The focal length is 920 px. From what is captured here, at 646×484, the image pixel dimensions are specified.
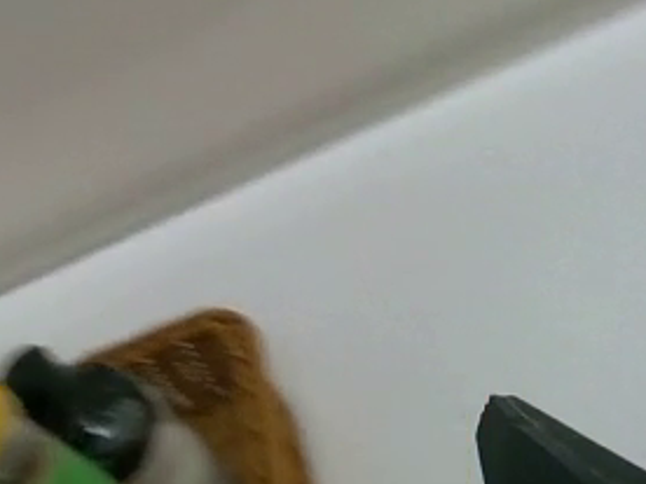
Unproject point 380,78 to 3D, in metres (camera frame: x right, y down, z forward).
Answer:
(0.037, -0.110, 0.637)

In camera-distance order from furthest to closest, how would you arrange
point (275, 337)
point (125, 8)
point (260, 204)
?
point (260, 204) > point (125, 8) > point (275, 337)

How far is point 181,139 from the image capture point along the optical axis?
0.647 m

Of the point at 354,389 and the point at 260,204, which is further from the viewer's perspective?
the point at 260,204

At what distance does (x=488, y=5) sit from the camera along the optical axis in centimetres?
61.3

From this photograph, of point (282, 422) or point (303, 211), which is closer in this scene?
point (282, 422)

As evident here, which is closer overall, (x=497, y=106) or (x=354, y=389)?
(x=354, y=389)

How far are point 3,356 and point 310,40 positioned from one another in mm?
297

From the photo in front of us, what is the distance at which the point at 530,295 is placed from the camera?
0.469 meters

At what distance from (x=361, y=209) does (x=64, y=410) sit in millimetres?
266

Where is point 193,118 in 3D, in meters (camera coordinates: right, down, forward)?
(-0.091, -0.085, 0.638)

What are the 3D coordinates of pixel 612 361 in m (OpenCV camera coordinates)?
(0.129, 0.054, 0.424)

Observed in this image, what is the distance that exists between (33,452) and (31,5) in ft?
1.197

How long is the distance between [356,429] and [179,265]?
0.203 metres

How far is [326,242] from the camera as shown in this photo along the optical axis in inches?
22.06

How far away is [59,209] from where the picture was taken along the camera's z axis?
0.672m

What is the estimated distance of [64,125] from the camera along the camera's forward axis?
2.048ft

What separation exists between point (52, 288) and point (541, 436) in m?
0.572

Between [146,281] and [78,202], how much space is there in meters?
0.106

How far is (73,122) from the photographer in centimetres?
62.4

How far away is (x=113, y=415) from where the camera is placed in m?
0.353

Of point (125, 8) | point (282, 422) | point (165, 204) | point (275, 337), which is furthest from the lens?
point (165, 204)

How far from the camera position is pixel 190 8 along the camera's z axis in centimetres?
58.1
